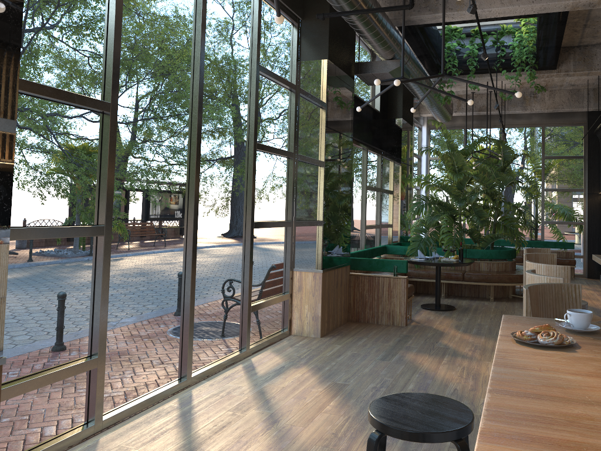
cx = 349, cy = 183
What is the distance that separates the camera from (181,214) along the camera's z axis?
427cm

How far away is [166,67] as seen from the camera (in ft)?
13.4

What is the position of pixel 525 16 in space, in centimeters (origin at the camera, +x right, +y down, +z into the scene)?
(226, -217, 674)

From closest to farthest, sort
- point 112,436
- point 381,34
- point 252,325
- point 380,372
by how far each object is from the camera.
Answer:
point 112,436
point 380,372
point 252,325
point 381,34

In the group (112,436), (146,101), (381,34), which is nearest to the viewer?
(112,436)

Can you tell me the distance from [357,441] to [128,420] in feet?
5.21

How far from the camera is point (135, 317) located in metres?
3.78

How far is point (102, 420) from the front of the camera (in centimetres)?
341

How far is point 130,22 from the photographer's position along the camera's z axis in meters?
3.70

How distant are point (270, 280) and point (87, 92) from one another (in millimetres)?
3059

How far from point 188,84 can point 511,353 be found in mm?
3572

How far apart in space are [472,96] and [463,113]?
0.46m

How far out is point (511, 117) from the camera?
13359mm

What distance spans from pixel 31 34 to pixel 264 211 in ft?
9.99

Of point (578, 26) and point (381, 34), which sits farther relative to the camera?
point (578, 26)

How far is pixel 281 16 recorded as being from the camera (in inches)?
125

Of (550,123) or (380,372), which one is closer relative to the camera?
(380,372)

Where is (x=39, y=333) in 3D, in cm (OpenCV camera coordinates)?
(-181, 87, 303)

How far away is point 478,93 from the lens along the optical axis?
12.8m

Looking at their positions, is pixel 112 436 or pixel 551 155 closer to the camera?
pixel 112 436

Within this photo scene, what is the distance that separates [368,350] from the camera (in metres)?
5.55

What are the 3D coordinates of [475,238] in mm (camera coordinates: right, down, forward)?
(2378, 1028, 9869)

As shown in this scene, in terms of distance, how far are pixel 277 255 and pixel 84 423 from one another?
285cm
